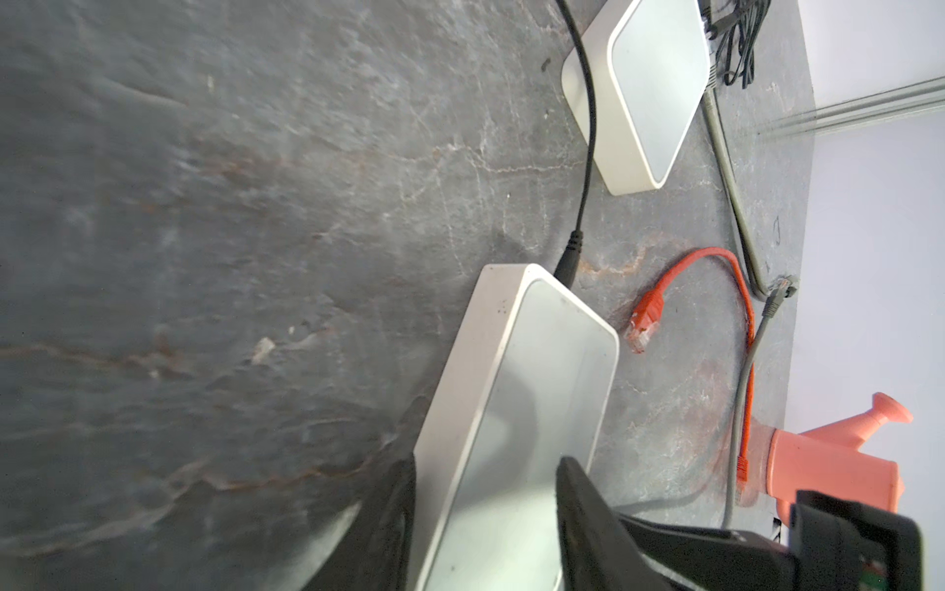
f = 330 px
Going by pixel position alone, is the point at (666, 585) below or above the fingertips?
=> The point at (666, 585) appears below the fingertips in the shot.
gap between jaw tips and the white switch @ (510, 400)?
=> My estimate: 23 millimeters.
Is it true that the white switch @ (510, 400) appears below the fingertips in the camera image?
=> No.
